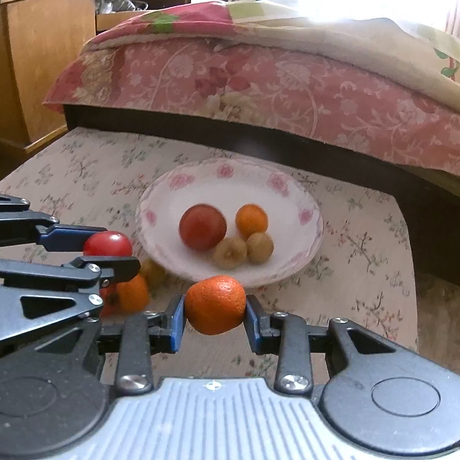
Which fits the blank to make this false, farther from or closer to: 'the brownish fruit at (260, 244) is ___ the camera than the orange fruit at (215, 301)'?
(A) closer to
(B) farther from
(A) closer to
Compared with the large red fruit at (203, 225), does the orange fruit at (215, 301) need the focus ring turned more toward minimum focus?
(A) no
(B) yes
(B) yes
